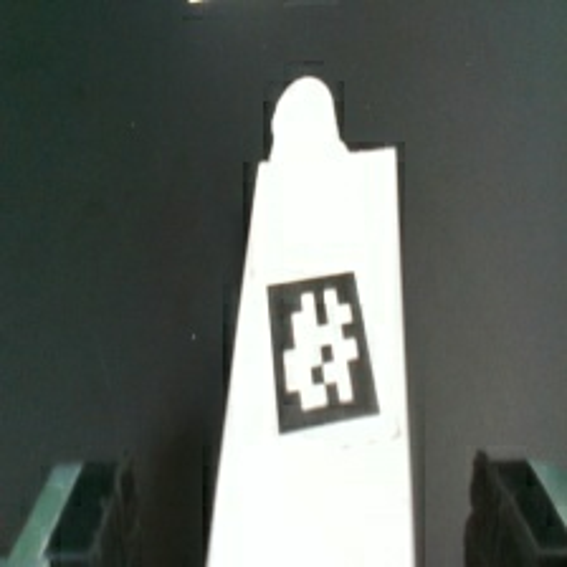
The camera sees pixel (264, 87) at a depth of 6 in.
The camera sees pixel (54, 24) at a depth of 7 in.
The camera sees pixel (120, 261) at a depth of 5 in.
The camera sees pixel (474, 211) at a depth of 6 in.
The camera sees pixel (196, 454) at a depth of 4 in.
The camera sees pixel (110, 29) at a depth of 7 in.
